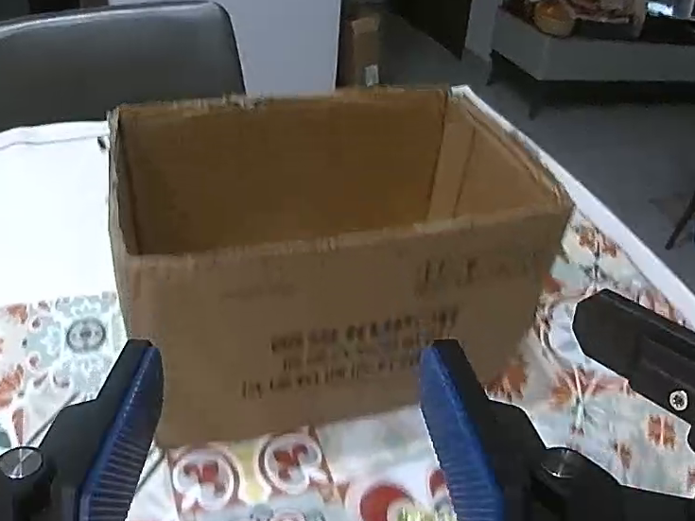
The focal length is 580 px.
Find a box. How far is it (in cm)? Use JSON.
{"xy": [269, 319], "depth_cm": 26.4}
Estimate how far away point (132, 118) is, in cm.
34.3
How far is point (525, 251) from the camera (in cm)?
28.2
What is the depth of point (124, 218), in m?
0.275
